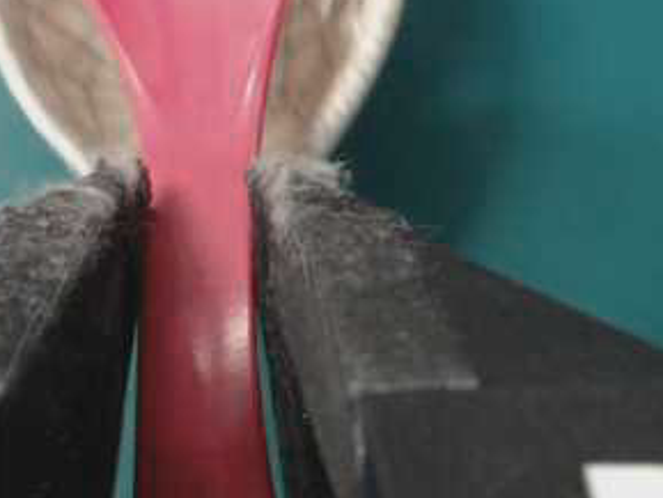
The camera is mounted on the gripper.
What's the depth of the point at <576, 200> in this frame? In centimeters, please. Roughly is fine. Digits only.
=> 22
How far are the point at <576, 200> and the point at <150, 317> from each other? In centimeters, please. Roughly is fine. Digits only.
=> 8
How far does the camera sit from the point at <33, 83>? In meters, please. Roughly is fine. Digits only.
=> 0.20
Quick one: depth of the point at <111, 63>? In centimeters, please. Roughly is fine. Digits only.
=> 22
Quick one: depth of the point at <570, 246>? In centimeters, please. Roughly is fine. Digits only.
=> 22
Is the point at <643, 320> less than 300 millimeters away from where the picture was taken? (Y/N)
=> Y.
